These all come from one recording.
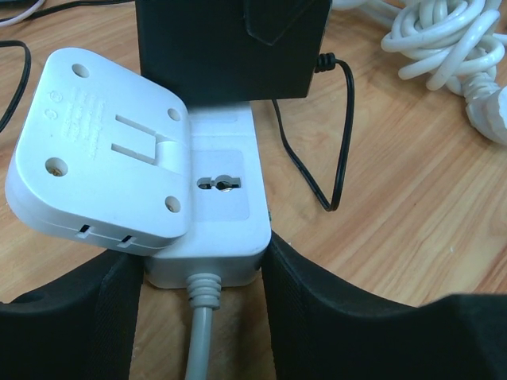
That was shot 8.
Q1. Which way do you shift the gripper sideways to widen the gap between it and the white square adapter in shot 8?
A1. right

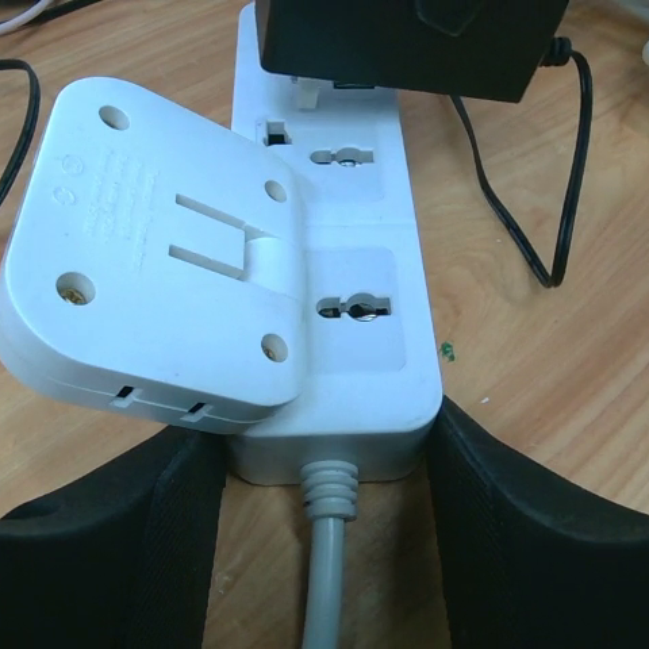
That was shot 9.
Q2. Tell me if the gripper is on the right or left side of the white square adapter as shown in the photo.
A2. right

